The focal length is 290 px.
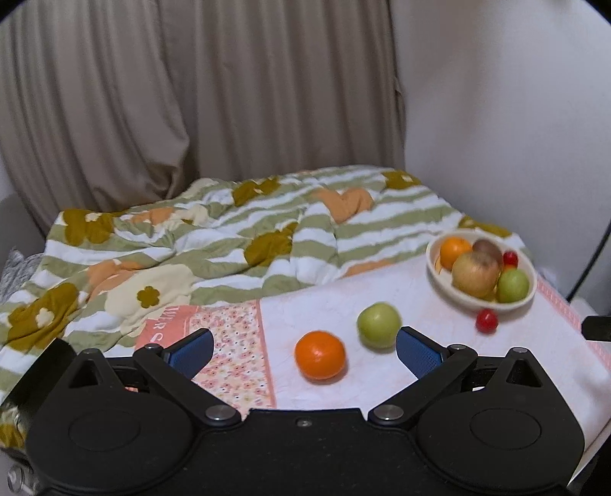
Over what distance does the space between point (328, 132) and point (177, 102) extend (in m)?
0.781

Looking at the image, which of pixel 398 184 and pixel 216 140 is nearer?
pixel 398 184

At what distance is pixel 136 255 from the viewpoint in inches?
33.07

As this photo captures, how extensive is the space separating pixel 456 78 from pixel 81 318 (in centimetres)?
156.8

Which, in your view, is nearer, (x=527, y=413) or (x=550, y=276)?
(x=527, y=413)

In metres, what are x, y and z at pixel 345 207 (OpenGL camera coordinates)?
(0.142, 0.205, -0.980)

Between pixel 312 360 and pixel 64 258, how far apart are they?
1.041 metres

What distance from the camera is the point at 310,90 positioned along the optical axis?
3.993 ft

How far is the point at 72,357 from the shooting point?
0.557 m

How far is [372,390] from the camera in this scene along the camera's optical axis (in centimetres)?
29.3

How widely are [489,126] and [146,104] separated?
1394 mm

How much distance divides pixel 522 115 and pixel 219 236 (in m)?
1.095

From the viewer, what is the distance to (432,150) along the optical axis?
1.173m

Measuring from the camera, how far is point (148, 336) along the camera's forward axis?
0.369m

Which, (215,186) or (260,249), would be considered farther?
(215,186)

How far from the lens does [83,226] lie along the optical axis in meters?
0.844

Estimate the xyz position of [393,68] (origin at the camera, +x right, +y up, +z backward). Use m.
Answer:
(0.448, 1.009, -1.148)

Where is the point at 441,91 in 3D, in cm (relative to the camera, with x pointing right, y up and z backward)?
(58.1, 74.7, -95.1)

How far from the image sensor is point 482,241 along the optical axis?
0.419 meters

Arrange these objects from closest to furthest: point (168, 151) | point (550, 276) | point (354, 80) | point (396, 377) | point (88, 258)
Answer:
point (396, 377), point (550, 276), point (88, 258), point (168, 151), point (354, 80)

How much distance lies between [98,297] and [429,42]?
1573 mm

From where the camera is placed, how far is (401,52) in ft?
3.461

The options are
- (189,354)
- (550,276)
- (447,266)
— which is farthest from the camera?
(550,276)
